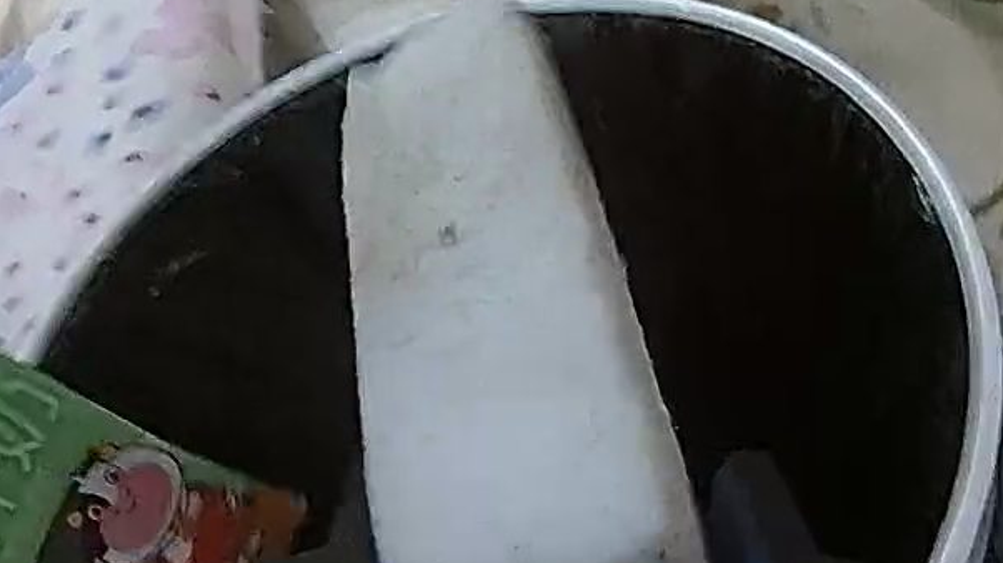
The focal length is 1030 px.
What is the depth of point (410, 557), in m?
0.091
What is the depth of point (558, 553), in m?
0.089
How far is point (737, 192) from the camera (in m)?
0.233
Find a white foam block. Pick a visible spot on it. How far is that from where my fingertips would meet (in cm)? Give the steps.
Where the fingertips would meet: pixel (560, 494), depth ≈ 12.9 cm
White foam block: pixel (525, 477), depth ≈ 9.4 cm
Forward = object depth - fingertip depth = 9.4 - 12.9 = -3.5 cm
Right of the fingertips ≈ -0.4 cm
Down from the fingertips ≈ -1.2 cm
Distance = √(forward² + right² + down²) = √((-3.5)² + (-0.4)² + (-1.2)²) = 3.7 cm
